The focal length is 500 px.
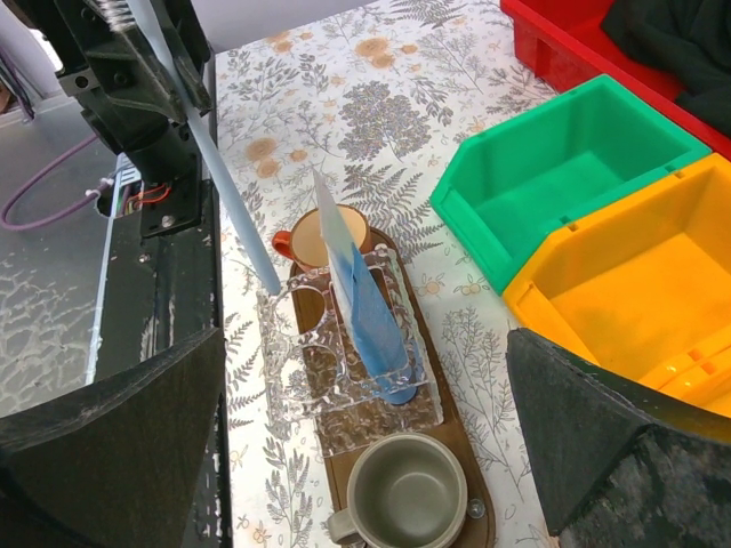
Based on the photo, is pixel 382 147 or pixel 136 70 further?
pixel 382 147

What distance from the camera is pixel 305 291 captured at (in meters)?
0.434

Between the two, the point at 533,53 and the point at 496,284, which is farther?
the point at 533,53

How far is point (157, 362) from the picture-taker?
4.39 inches

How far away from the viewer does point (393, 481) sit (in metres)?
0.312

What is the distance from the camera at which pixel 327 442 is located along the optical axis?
34.5cm

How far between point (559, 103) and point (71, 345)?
50.8 centimetres

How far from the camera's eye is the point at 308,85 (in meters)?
0.653

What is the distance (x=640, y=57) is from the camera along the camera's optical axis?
51.8 cm

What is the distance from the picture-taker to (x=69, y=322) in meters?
0.503

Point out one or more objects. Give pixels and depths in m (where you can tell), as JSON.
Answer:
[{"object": "grey mug", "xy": [406, 490], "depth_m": 0.311}, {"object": "blue toothpaste", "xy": [372, 324], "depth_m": 0.246}, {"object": "silvery-white toothpaste", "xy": [331, 230], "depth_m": 0.250}, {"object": "dark-brown tray", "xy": [483, 533]}, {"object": "clear ribbed holder", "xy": [335, 378]}]

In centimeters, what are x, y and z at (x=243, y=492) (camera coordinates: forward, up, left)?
(37.0, -16.5, 9.2)

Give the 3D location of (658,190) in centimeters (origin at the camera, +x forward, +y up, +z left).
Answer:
(34.9, 6.0, -20.9)

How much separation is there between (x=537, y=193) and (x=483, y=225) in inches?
3.70

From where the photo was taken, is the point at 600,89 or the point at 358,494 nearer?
the point at 358,494

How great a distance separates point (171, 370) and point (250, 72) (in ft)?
2.230

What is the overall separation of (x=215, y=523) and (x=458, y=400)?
0.203 meters

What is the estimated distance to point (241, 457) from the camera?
38.6 centimetres
